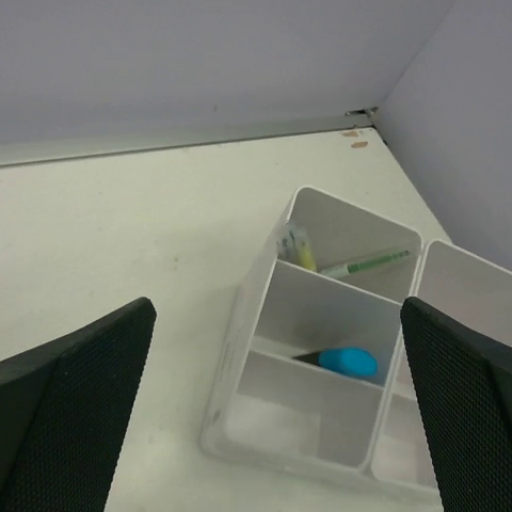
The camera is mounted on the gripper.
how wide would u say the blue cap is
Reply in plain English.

Width-wise, the blue cap comes in at 16 millimetres.

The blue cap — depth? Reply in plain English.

Seen from the camera, the blue cap lies at a depth of 246 millimetres.

